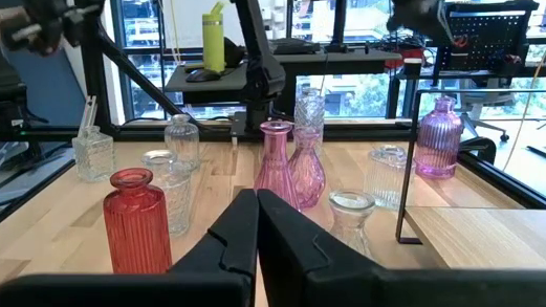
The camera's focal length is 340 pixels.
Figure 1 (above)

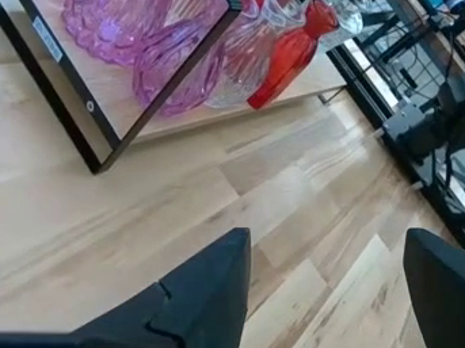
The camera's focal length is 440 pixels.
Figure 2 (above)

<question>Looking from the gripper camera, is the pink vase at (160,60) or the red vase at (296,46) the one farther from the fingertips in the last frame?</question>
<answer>red vase</answer>
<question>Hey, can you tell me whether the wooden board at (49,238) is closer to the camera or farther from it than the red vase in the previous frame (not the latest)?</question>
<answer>farther</answer>
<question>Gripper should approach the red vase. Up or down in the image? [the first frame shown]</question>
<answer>down</answer>
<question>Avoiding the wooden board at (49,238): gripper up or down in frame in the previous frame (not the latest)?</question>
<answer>up</answer>
